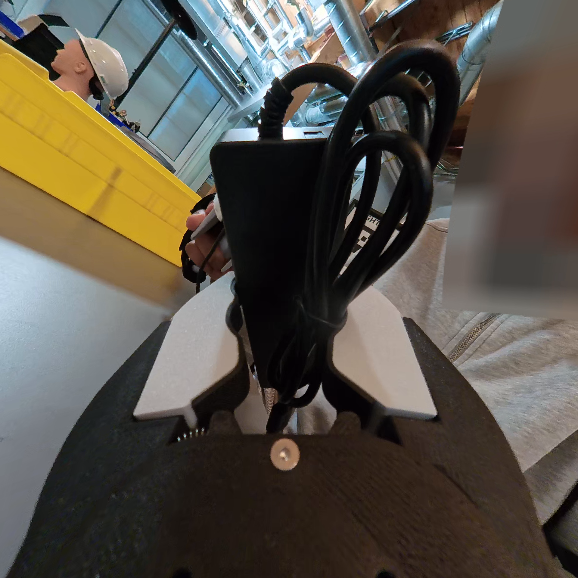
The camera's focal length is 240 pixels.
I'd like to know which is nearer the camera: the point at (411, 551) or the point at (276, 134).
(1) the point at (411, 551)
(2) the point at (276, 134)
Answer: (1)
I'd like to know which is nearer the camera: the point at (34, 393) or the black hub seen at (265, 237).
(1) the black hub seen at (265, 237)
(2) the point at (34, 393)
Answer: (1)
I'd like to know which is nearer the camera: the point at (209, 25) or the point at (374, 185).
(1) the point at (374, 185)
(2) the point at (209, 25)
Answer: (1)
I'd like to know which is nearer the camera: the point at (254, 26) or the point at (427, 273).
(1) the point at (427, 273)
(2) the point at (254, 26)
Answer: (1)
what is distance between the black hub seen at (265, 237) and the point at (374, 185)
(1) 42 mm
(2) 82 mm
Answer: (1)
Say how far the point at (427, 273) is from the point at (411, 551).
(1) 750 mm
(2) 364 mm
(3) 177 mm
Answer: (2)
